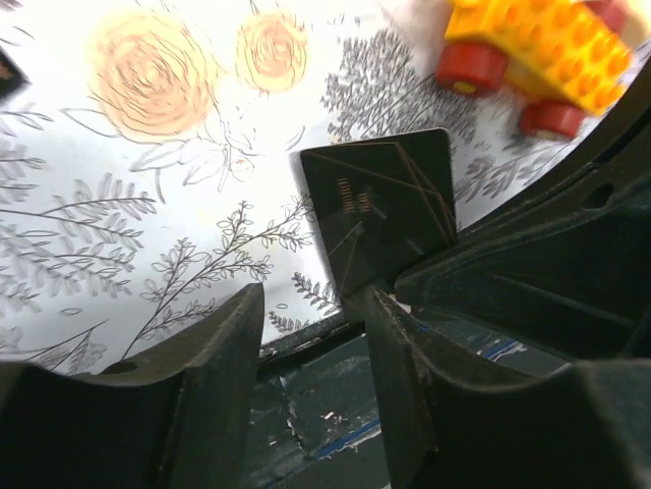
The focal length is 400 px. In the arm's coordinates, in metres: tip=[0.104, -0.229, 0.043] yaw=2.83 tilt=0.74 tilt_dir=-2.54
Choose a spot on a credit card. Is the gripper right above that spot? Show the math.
Credit card: pixel (381, 204)
Going straight down, the gripper lands at: (284, 274)
Gap right in the image ≈ 0.032 m
Gap up in the image ≈ 0.031 m
Image right, in the arm's axes = (cos(yaw), sin(yaw)) = (cos(2.83), sin(2.83)) = (-0.952, 0.307)
Image up, in the arm's axes = (-sin(yaw), cos(yaw)) = (-0.307, -0.952)
Move = gap right · image right + gap up · image up = 0.032 · (-0.952, 0.307) + 0.031 · (-0.307, -0.952) = (-0.040, -0.020) m
Goal = tip + move = (0.104, -0.229) + (-0.040, -0.020) = (0.064, -0.249) m
Length of the move = √((-0.040)² + (-0.020)²) = 0.045 m
Lined up (within 0.02 m)? 0.045 ≥ 0.02, so no
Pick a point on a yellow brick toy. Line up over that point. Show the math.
Yellow brick toy: pixel (539, 52)
Going straight down, the gripper lands at: (284, 274)
Gap right in the image ≈ 0.096 m
Gap up in the image ≈ 0.091 m
Image right, in the arm's axes = (cos(yaw), sin(yaw)) = (cos(2.83), sin(2.83)) = (-0.952, 0.307)
Image up, in the arm's axes = (-sin(yaw), cos(yaw)) = (-0.307, -0.952)
Move = gap right · image right + gap up · image up = 0.096 · (-0.952, 0.307) + 0.091 · (-0.307, -0.952) = (-0.119, -0.057) m
Goal = tip + move = (0.104, -0.229) + (-0.119, -0.057) = (-0.015, -0.286) m
Length of the move = √((-0.119)² + (-0.057)²) = 0.132 m
Already lined up (within 0.02 m)? 0.132 ≥ 0.02, so no
